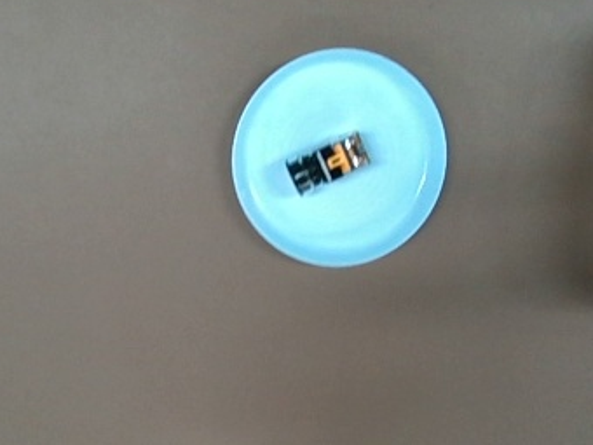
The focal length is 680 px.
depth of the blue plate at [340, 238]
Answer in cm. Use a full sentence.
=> Looking through the camera, the blue plate at [340, 238] is about 61.6 cm away.
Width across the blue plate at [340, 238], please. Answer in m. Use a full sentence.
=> The width of the blue plate at [340, 238] is 0.187 m.
